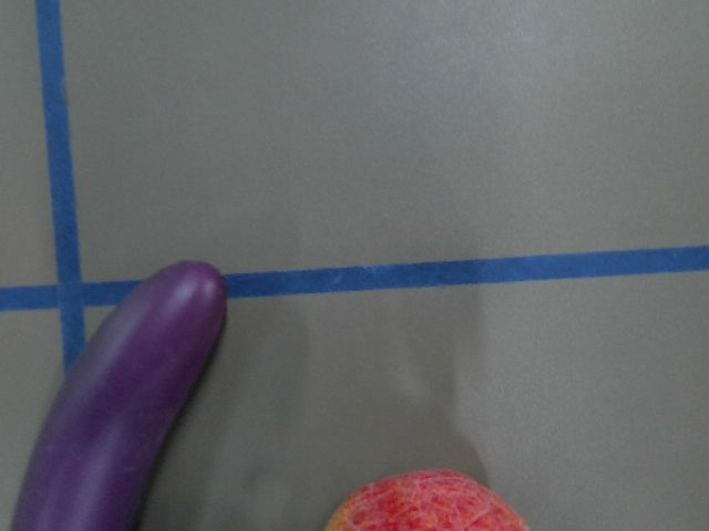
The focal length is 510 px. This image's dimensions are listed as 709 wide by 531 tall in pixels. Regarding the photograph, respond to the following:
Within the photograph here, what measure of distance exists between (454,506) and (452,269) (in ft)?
0.283

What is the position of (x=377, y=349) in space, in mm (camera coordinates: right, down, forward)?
(9, 34, 206)

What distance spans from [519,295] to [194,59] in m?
0.161

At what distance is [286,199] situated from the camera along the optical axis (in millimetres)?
205

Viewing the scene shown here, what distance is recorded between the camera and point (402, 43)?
202 millimetres

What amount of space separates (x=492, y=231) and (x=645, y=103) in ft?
0.254

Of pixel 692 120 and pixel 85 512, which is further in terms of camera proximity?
pixel 692 120

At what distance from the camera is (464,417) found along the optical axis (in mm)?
206

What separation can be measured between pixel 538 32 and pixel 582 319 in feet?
0.375

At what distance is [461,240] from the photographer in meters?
0.203

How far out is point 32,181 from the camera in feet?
0.685

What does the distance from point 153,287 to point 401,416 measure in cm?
10.8

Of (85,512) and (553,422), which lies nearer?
(85,512)

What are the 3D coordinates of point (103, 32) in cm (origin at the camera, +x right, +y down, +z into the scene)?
(-10.2, -9.4, 20.6)

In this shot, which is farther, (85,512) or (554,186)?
(554,186)

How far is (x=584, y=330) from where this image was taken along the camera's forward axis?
0.666 ft

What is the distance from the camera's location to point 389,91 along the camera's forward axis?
0.202m

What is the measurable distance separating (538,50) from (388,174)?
76 mm

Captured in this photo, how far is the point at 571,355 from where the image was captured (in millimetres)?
204

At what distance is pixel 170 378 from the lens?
0.179 m

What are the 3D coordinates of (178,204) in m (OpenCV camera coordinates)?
(-0.071, -0.024, 0.207)
